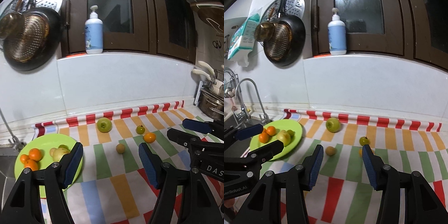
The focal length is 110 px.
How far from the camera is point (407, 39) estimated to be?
25.7cm

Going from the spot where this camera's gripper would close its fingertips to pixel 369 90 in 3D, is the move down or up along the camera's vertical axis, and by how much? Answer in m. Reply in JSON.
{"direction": "up", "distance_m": 0.118}

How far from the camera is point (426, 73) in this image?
24.2 centimetres

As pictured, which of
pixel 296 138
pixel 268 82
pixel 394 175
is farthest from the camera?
pixel 268 82

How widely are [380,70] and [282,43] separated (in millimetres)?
352

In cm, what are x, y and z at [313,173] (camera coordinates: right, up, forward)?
(-1.9, -4.8, 7.3)

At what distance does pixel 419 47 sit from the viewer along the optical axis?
25.0 cm

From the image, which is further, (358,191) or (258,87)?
(258,87)

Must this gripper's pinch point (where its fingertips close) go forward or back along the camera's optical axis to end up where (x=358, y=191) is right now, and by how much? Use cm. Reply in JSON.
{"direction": "forward", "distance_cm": 5.2}

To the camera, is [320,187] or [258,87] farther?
[258,87]

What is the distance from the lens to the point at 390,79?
0.30 m

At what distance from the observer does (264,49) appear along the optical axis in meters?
0.32

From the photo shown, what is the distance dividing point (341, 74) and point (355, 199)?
0.36 meters

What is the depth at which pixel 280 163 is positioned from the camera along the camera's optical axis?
0.25 m

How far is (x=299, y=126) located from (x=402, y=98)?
38.7cm

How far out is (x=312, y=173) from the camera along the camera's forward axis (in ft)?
0.24

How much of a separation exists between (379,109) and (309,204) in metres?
0.36

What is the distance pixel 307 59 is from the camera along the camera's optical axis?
0.35 metres

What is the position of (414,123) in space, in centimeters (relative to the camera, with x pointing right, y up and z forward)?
(28.8, -3.7, 31.2)

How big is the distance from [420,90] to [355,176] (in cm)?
34.3

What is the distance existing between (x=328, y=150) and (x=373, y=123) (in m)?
0.20

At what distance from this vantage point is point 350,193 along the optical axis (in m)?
0.17

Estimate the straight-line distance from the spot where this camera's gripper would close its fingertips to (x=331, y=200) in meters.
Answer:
0.14

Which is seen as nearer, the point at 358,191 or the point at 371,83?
the point at 358,191

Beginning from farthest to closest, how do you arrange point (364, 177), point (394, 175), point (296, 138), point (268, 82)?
point (268, 82)
point (296, 138)
point (364, 177)
point (394, 175)

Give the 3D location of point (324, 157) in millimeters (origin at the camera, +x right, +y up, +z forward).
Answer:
(-33, -123, 271)

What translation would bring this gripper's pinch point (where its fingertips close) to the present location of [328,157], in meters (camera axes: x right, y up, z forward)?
(-0.031, -0.079, 0.143)
